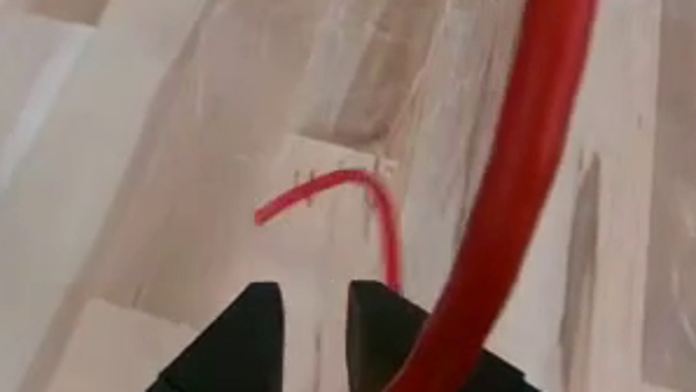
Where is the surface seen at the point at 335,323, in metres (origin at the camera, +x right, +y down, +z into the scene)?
(-0.005, 0.042, 0.252)

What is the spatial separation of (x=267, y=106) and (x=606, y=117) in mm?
128

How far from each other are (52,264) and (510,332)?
6.09 inches

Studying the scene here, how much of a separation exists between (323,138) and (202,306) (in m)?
0.080

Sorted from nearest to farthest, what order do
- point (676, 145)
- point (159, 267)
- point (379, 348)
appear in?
point (379, 348)
point (159, 267)
point (676, 145)

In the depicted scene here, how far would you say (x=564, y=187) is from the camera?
0.288 metres

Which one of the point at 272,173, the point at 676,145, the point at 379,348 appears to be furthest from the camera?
the point at 676,145

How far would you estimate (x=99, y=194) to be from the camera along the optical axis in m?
0.264

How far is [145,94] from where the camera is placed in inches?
11.34

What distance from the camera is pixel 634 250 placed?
0.278 meters

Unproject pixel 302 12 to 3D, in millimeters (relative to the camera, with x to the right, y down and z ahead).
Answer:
(-20, -77, 316)

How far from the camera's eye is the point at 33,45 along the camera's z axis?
294 mm

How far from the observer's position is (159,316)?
0.245 metres

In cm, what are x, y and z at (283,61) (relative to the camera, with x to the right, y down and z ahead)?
(-2.6, -5.4, 30.3)

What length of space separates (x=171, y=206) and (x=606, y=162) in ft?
0.523

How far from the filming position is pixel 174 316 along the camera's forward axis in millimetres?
246

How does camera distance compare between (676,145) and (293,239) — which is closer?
(293,239)

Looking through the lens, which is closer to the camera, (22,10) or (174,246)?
(174,246)

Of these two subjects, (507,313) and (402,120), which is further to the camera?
(402,120)

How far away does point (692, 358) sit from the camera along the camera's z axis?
261mm

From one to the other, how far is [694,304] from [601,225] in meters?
0.038

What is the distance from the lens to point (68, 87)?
28.5cm

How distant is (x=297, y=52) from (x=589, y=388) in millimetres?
161
